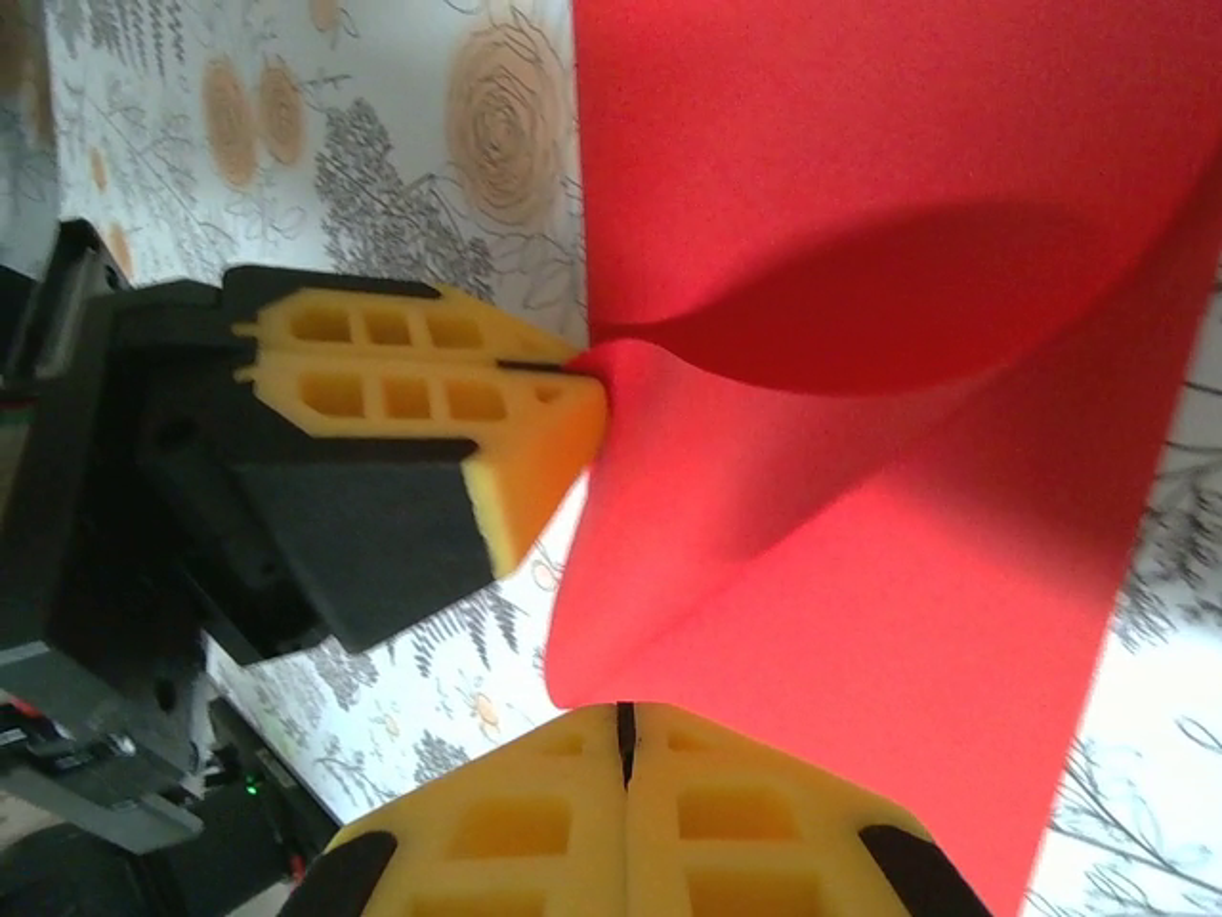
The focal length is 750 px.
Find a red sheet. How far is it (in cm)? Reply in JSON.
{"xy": [913, 237], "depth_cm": 10.2}
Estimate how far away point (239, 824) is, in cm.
39.9
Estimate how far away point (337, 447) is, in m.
0.111
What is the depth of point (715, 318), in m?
0.129
